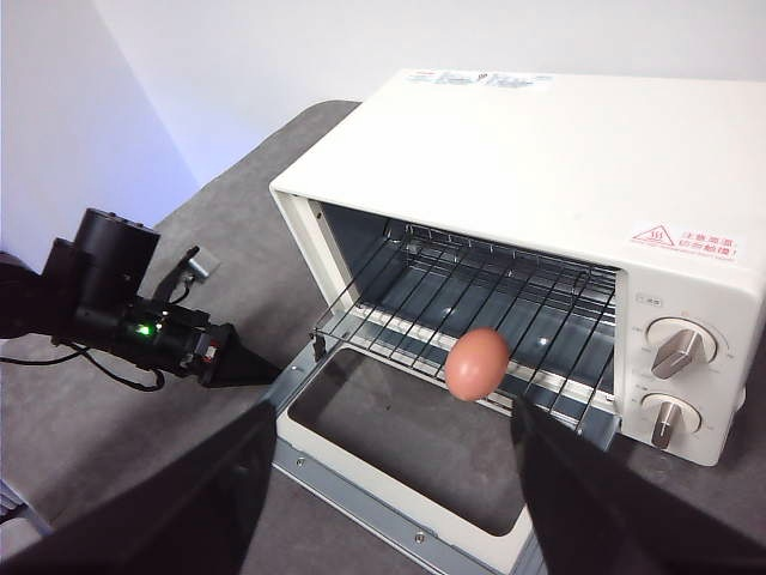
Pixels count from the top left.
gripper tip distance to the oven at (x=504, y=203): 10 inches
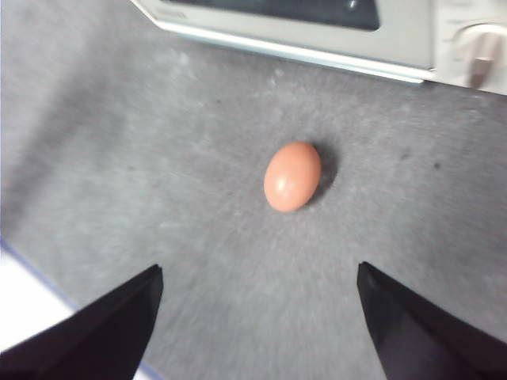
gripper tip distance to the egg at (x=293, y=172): 6 inches
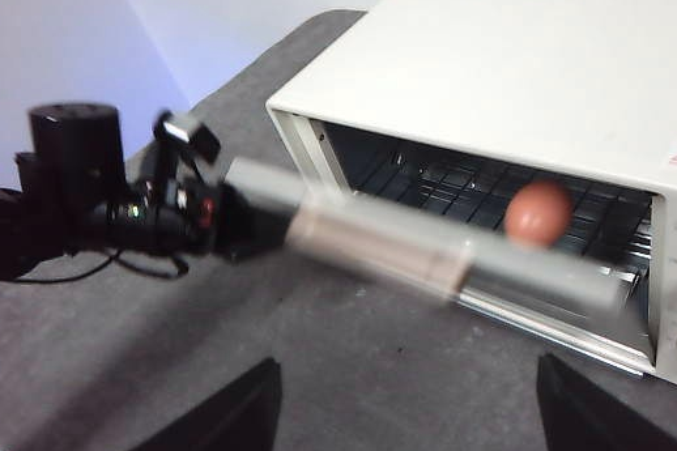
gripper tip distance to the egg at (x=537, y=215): 13 inches
